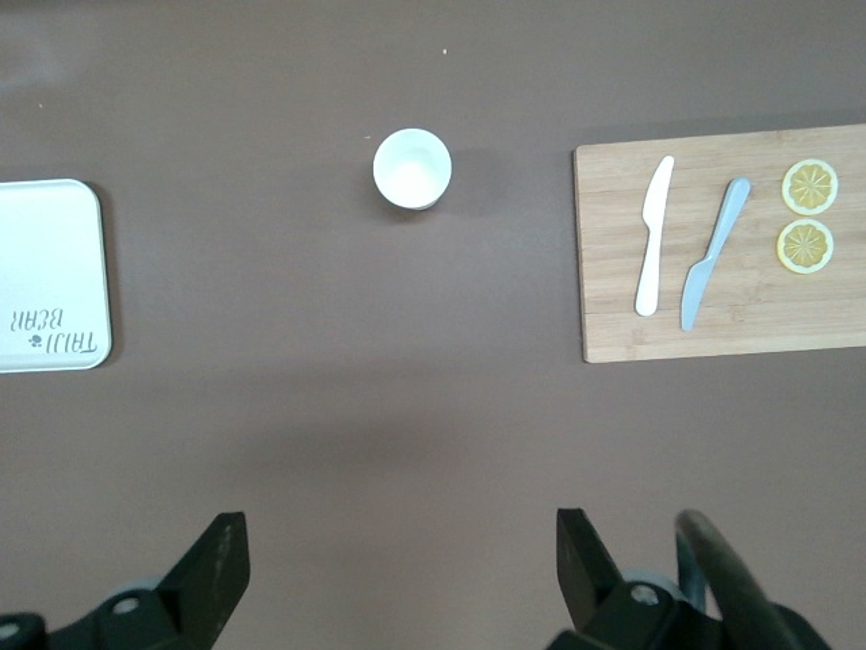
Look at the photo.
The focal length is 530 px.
Before grasping, in my camera's picture, do I need to go up or down to point straight at the cup at [412, 167]?

Up

Robot, how far forward along the tool axis is the cup at [412, 167] from your fingertips? Round it.

0.41 metres

